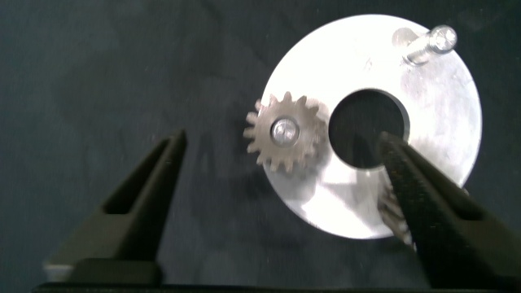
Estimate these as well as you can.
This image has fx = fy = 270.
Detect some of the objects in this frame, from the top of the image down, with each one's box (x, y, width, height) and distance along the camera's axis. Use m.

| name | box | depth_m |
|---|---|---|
| round metal plate | [261, 15, 221, 223] | 0.161 |
| metal gear | [243, 92, 83, 81] | 0.151 |
| metal gear | [377, 173, 38, 77] | 0.163 |

